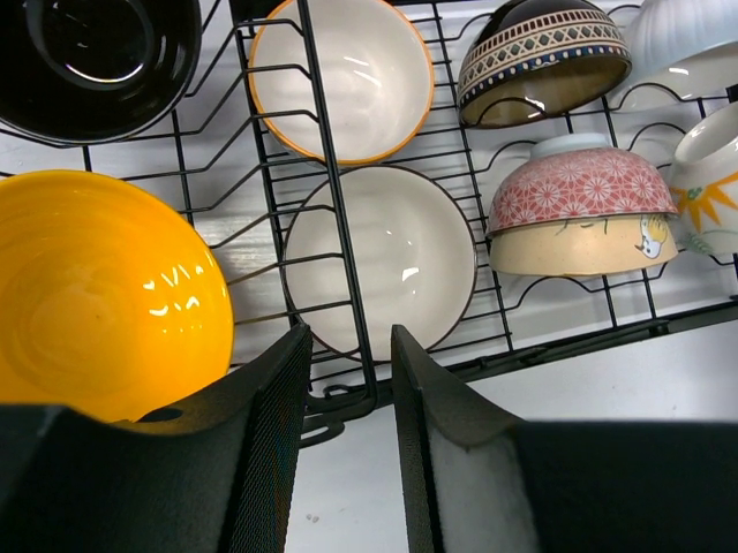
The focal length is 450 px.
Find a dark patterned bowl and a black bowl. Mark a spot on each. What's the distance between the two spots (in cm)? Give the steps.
Dark patterned bowl: pixel (544, 58), depth ~ 25.8 cm
Black bowl: pixel (93, 69), depth ~ 23.7 cm
Difference in the image plane ~ 24.8 cm
Depth difference = 25.8 - 23.7 = 2.1 cm
Straight-line distance = sqrt(difference in the image plane**2 + depth difference**2) = sqrt(24.8**2 + 2.1**2) = 24.9 cm
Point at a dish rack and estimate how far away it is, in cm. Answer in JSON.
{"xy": [211, 160], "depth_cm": 31.6}
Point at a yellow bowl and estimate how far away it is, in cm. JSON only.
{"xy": [117, 316], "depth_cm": 22.0}
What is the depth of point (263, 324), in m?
0.33
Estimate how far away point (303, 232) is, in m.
0.25
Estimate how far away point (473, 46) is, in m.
0.30
